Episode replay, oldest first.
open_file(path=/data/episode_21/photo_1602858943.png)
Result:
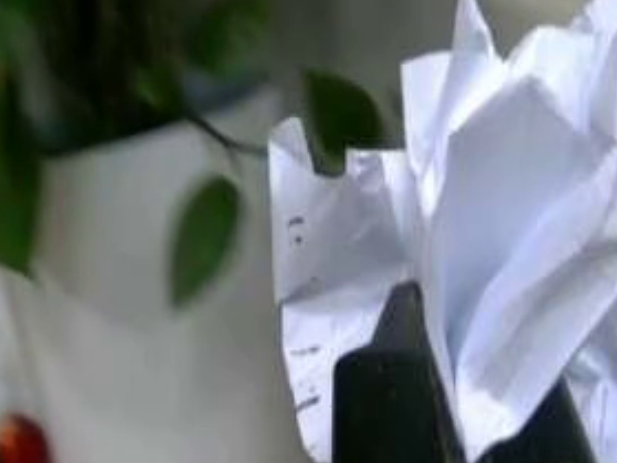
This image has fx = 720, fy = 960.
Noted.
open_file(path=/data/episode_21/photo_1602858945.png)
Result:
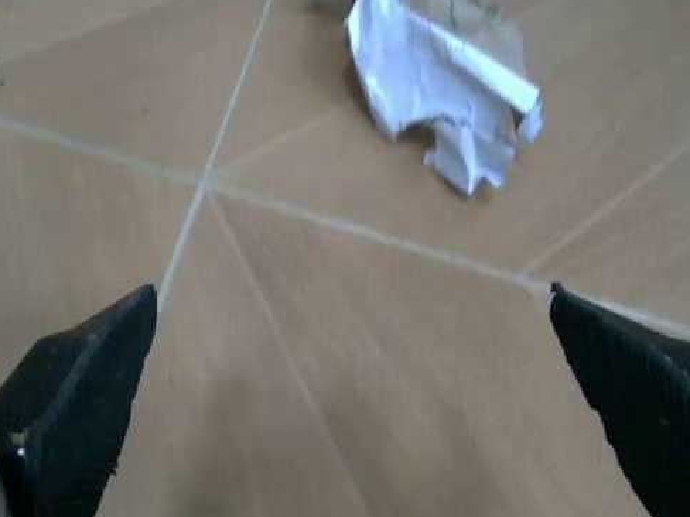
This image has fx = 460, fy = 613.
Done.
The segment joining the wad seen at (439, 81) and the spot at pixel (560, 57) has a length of 0.17 m.
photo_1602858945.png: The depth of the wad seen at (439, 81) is 0.31 m.
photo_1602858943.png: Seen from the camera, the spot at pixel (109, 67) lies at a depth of 0.80 m.
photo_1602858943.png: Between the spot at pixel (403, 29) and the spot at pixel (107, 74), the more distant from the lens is the spot at pixel (403, 29).
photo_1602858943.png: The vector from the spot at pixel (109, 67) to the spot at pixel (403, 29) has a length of 0.42 m.
